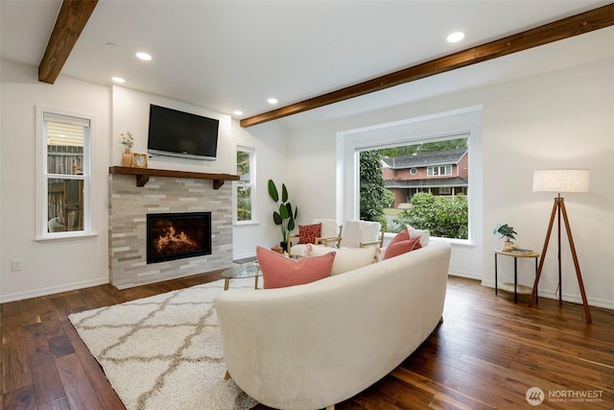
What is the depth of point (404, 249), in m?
2.324
